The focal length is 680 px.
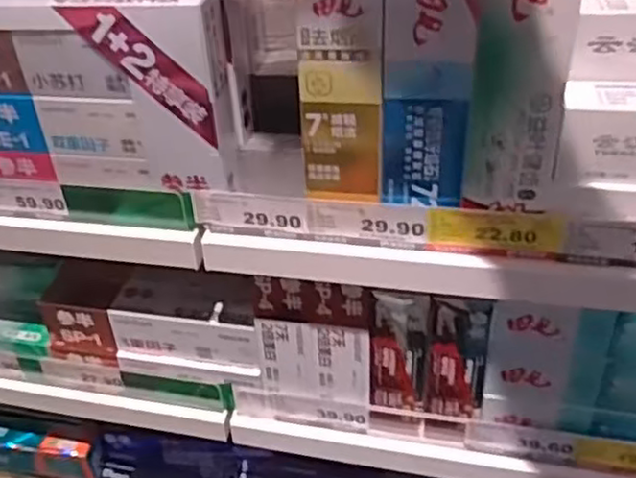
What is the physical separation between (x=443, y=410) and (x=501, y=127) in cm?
28.8

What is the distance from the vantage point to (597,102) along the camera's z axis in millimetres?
458

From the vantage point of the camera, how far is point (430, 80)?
447 millimetres

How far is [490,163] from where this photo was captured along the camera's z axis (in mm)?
478

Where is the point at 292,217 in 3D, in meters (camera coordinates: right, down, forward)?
(-0.021, -0.017, 0.527)

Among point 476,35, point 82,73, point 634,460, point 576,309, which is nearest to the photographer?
point 476,35

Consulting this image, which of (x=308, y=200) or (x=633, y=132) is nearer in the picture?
(x=633, y=132)

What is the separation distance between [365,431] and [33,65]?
44.3cm

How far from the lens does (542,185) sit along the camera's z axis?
1.571 feet

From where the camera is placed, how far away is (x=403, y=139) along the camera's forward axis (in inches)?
18.75

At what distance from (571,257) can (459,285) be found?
82 millimetres

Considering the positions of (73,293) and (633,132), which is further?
(73,293)

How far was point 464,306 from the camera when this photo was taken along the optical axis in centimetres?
56.4

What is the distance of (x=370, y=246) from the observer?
533 mm

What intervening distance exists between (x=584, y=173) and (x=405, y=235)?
0.128m

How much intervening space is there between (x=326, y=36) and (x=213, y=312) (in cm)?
30.7

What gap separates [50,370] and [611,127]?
22.34 inches

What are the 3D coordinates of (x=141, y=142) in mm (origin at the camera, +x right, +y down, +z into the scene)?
(-136, -74, 511)

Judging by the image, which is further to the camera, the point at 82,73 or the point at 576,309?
the point at 576,309

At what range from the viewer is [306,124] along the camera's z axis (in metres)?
0.482

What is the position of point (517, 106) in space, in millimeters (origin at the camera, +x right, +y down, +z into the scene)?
(126, -85, 446)

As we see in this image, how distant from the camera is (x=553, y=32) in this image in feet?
1.365

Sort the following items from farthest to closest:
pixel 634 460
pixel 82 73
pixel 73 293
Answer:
pixel 73 293, pixel 634 460, pixel 82 73
